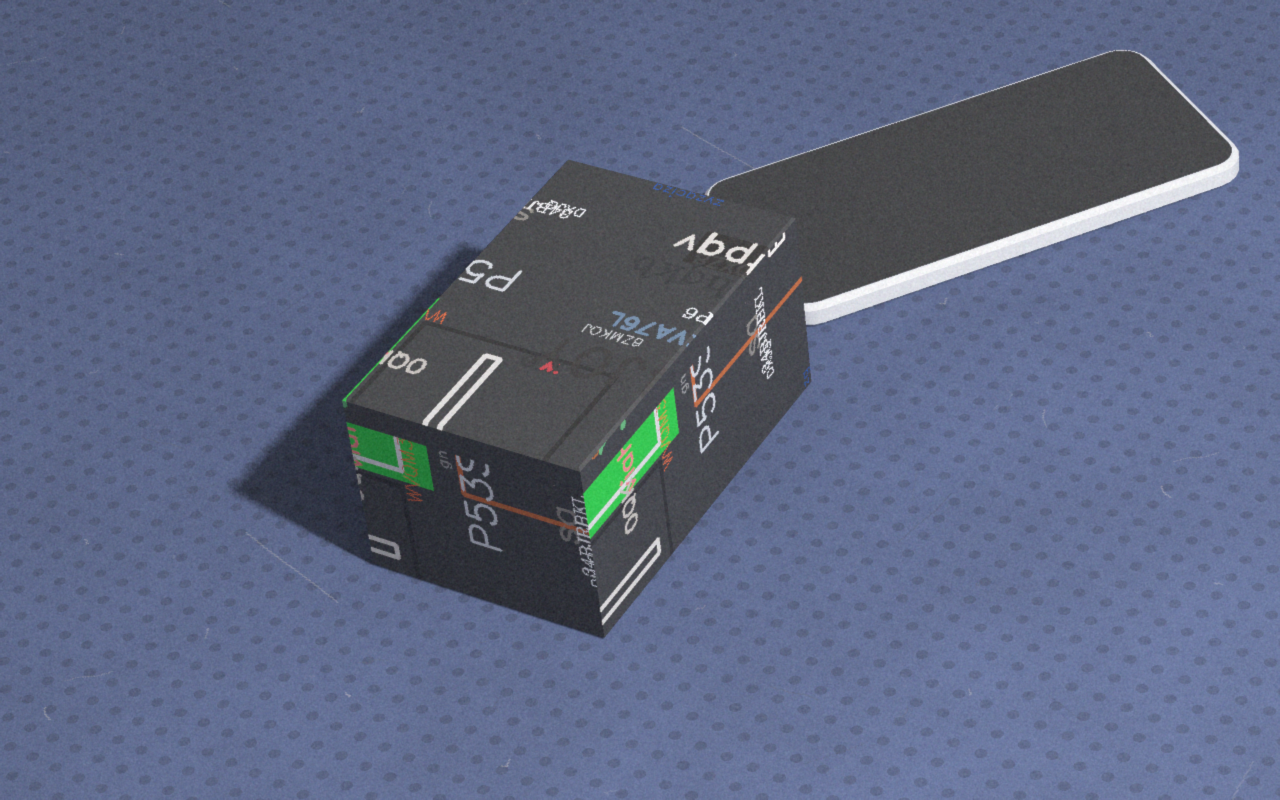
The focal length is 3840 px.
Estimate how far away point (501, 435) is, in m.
1.021
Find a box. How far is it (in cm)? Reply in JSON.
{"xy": [581, 395], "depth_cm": 103.1}
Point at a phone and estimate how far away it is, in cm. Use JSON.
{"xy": [987, 180], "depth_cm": 117.7}
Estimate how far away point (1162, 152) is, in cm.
117.9
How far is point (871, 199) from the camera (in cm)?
117.5
